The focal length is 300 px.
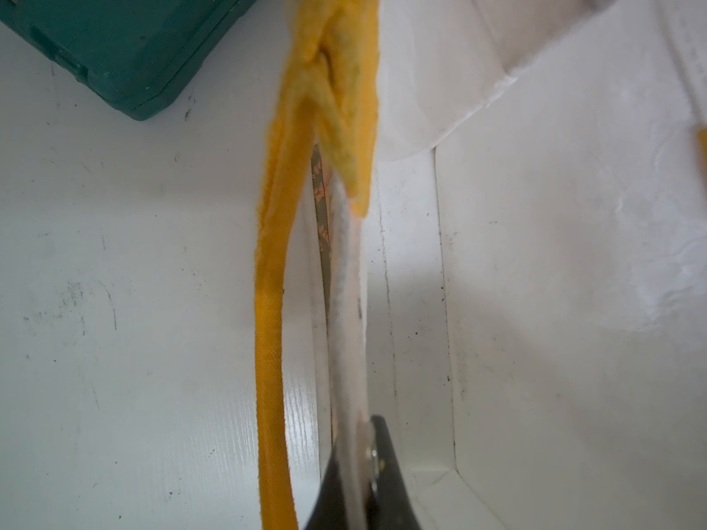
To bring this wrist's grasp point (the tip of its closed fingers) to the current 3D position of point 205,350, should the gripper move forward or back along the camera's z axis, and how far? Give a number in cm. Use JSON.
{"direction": "forward", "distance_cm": 16.4}

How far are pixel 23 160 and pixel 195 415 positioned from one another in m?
0.227

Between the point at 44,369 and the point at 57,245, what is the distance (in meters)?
0.090

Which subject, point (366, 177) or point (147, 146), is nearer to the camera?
point (366, 177)

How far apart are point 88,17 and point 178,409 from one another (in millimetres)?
270

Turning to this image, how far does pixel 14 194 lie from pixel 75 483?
0.214 metres

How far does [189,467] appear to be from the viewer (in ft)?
0.844

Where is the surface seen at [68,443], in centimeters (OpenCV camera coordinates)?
(-22.3, 13.1, 24.0)

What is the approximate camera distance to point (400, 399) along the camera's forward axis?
28.8 cm

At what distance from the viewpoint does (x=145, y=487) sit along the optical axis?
0.251m

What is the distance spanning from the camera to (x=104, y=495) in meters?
0.245

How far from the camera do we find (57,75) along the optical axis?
23.7 centimetres

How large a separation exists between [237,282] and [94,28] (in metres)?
0.183

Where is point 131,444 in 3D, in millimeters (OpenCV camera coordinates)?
(-182, 137, 248)

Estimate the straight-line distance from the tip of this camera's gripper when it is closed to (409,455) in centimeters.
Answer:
23.7

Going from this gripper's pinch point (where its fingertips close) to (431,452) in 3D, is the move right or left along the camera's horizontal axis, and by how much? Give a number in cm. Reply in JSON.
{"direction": "right", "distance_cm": 7.4}

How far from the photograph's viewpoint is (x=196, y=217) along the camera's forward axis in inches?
10.12

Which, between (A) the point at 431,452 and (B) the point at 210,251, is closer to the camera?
(B) the point at 210,251

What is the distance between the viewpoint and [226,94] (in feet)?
0.857

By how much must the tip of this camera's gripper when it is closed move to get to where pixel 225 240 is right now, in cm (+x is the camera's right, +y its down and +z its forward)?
(-11.5, -7.0, 16.6)

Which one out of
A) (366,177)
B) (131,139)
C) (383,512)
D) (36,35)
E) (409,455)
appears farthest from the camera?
(409,455)

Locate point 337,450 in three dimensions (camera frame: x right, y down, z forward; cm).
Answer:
(-0.4, 4.4, 7.6)

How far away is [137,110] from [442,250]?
0.895 feet

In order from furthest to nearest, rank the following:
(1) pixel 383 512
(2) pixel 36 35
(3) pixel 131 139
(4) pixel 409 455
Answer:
(4) pixel 409 455, (3) pixel 131 139, (2) pixel 36 35, (1) pixel 383 512

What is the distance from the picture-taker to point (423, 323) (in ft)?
0.946

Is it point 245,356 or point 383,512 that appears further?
point 245,356

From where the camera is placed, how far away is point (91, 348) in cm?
24.2
